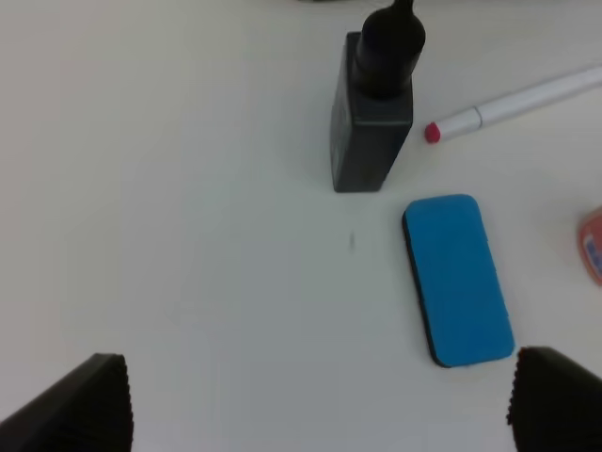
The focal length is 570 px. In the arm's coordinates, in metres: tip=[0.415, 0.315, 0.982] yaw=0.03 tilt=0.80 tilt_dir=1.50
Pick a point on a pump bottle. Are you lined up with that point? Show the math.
Pump bottle: at (372, 140)
Going straight down, the gripper lands at: (268, 431)
Offset right in the picture ≈ 0.054 m
Offset up in the picture ≈ 0.150 m
Picture right, in the arm's axes = (cos(yaw), sin(yaw)) = (cos(0.03), sin(0.03)) = (1.000, 0.030)
Picture up, in the arm's axes = (-sin(yaw), cos(yaw)) = (-0.030, 1.000)
Move = offset right · picture right + offset up · picture up = 0.054 · (1.000, 0.030) + 0.150 · (-0.030, 1.000) = (0.050, 0.152) m
Goal = tip + move = (0.415, 0.315) + (0.050, 0.152) = (0.465, 0.467) m
Length of the move = √(0.050² + 0.152²) = 0.160 m
Lined up (within 0.02 m)? 0.160 ≥ 0.02, so no
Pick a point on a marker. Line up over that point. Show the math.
Marker: at (527, 99)
Going straight down, the gripper lands at: (268, 431)
Offset right in the picture ≈ 0.197 m
Offset up in the picture ≈ 0.242 m
Picture right, in the arm's axes = (cos(yaw), sin(yaw)) = (cos(0.03), sin(0.03)) = (1.000, 0.030)
Picture up, in the arm's axes = (-sin(yaw), cos(yaw)) = (-0.030, 1.000)
Move = offset right · picture right + offset up · picture up = 0.197 · (1.000, 0.030) + 0.242 · (-0.030, 1.000) = (0.190, 0.248) m
Goal = tip + move = (0.415, 0.315) + (0.190, 0.248) = (0.605, 0.563) m
Length of the move = √(0.190² + 0.248²) = 0.312 m
Lined up before the move (within 0.02 m)? 0.312 ≥ 0.02, so no
